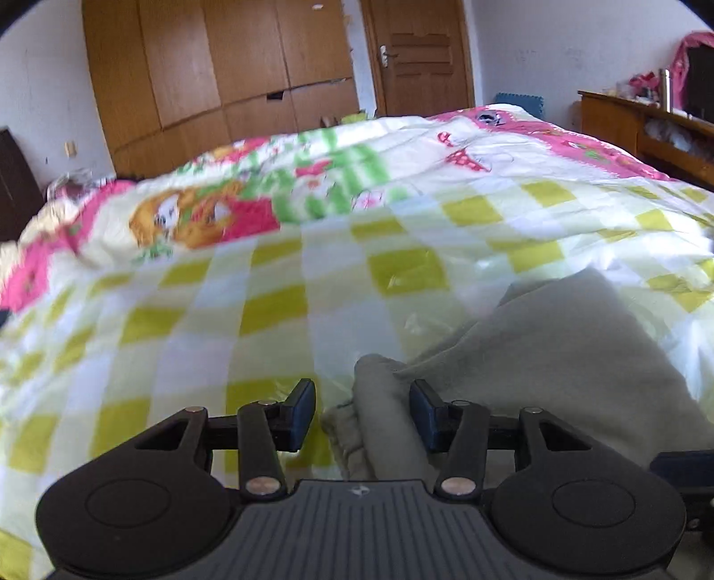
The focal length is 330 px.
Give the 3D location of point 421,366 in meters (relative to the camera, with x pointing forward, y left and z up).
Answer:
(0.160, -0.031, -0.028)

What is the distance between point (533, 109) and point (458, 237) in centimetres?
233.8

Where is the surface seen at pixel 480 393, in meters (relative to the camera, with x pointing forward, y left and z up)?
(0.146, -0.057, -0.040)

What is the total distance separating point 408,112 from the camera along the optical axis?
240.0 centimetres

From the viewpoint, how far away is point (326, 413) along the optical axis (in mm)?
156

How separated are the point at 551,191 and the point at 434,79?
8.617 ft

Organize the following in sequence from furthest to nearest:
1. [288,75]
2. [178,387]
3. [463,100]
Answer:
[463,100]
[288,75]
[178,387]

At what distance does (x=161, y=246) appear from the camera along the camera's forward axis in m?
0.459

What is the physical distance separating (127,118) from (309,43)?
48.98 inches

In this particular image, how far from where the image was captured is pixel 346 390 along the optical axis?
0.179m

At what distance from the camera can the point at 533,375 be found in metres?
0.147

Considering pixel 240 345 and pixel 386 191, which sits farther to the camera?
pixel 386 191

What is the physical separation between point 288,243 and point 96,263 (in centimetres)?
41.8

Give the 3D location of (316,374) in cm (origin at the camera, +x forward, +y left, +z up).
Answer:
(19.1, 2.5, -3.8)

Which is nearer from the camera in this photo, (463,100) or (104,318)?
(104,318)

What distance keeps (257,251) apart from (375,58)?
2584 mm

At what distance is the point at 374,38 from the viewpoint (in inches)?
77.40

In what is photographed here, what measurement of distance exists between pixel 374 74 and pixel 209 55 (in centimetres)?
130.1

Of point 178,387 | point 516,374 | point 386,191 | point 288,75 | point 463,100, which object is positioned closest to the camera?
point 516,374

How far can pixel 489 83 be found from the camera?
2.211 metres

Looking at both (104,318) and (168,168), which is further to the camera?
(168,168)

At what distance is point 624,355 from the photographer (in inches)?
5.58

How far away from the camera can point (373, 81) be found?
2191 mm
